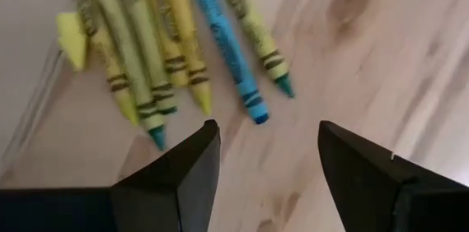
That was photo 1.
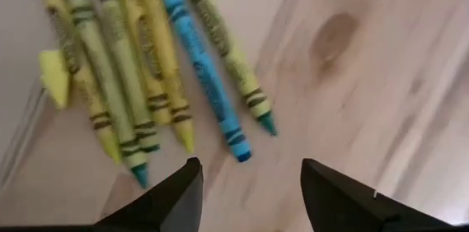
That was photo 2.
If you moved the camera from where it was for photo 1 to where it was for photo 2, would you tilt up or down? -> Up
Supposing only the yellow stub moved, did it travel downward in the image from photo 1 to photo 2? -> Yes
